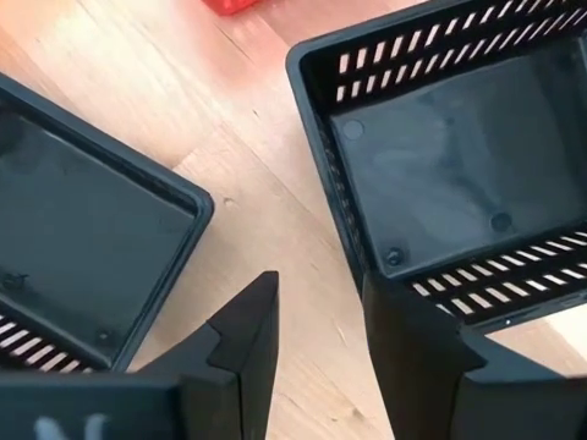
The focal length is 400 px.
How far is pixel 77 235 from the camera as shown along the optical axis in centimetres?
18.3

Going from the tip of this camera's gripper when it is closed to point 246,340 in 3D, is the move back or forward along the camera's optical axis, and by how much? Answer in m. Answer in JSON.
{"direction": "back", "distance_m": 0.044}

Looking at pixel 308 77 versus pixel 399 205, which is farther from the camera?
pixel 399 205

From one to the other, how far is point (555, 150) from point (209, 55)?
0.538 ft

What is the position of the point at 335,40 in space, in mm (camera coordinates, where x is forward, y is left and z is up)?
(131, -14, 59)

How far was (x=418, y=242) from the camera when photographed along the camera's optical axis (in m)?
0.18

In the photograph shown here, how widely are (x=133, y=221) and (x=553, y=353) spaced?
0.21 metres

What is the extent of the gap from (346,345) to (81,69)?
0.18 meters

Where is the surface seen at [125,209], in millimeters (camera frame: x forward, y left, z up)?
(183, 78, 5)

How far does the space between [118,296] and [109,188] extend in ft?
0.16

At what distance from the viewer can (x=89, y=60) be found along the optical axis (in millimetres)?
184

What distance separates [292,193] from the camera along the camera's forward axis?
18.0 centimetres

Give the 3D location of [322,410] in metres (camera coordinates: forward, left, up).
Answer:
(0.183, -0.013, -0.087)

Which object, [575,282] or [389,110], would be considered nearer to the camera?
[575,282]

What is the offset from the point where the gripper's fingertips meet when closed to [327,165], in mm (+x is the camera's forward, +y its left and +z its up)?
(21, -2, 36)

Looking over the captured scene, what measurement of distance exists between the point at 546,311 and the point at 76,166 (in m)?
0.20

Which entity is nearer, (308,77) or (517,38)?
(308,77)

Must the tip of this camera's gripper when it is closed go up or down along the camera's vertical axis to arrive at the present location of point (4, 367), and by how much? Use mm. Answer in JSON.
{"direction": "down", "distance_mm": 40}

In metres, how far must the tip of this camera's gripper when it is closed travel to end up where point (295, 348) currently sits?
0.08

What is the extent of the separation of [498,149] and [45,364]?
0.22m

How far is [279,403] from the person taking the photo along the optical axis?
0.18 m

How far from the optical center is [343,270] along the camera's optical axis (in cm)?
17.9

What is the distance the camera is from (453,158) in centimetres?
18.2

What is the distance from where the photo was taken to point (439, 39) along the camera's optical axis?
15.2 cm

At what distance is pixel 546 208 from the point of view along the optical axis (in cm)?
18.3
